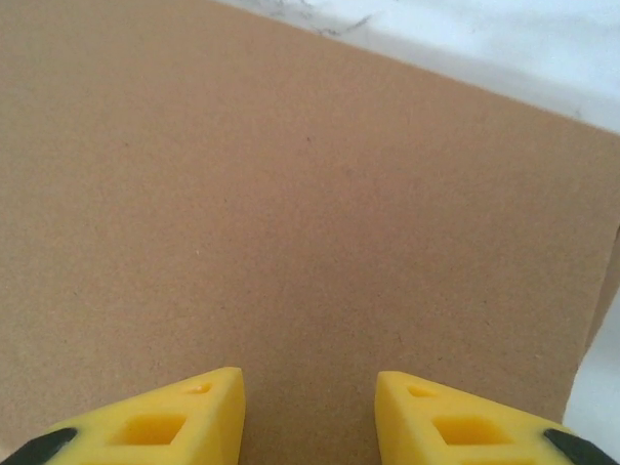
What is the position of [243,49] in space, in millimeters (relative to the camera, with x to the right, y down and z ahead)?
(-26, -71, 155)

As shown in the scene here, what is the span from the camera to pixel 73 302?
116 mm

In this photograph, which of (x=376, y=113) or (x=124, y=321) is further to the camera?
(x=376, y=113)

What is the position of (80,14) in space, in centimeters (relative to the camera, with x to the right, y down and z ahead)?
(-9.8, -9.3, 17.1)

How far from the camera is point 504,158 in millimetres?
129

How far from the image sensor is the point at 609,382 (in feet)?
0.52

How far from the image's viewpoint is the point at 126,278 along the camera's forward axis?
0.12m

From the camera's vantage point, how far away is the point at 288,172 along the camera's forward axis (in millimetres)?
130

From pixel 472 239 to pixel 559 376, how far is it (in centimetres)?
4.1

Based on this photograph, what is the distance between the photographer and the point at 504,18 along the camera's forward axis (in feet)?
0.61

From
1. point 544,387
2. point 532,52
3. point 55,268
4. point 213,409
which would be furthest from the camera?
point 532,52

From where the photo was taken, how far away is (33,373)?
0.353 ft

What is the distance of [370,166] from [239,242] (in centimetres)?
4.8

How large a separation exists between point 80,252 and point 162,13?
108 mm

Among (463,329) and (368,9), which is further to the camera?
(368,9)

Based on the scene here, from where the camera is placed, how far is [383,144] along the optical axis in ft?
0.44

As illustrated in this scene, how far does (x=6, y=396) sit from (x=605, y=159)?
18.7 cm

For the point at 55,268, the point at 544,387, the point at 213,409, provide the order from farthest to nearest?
1. the point at 55,268
2. the point at 544,387
3. the point at 213,409

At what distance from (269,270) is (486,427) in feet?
0.22

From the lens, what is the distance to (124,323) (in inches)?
4.41

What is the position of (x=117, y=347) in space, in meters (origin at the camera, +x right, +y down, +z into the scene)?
(-0.053, 0.032, 0.109)

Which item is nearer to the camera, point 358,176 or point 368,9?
point 358,176

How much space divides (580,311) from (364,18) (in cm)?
16.9
